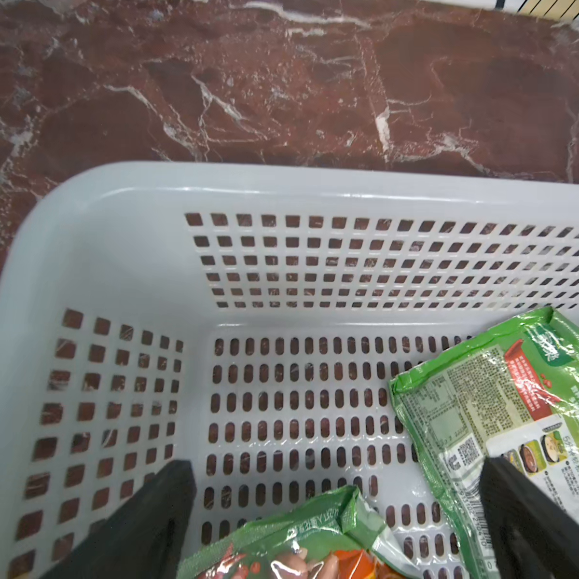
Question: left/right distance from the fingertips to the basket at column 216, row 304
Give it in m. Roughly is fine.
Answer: Close to 0.07 m to the left.

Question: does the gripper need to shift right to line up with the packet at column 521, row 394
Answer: Yes

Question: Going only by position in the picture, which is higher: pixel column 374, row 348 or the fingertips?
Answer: Pixel column 374, row 348 is higher in the picture.

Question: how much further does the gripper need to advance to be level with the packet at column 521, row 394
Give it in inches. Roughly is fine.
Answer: 4 in more.

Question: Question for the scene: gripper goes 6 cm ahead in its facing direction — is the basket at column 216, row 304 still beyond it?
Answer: Yes

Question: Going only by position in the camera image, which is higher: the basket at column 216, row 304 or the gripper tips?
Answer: In the camera image, the basket at column 216, row 304 appears higher than the gripper tips.

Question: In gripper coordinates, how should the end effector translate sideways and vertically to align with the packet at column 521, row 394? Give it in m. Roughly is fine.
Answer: Shift 0.13 m to the right and 0.07 m down.

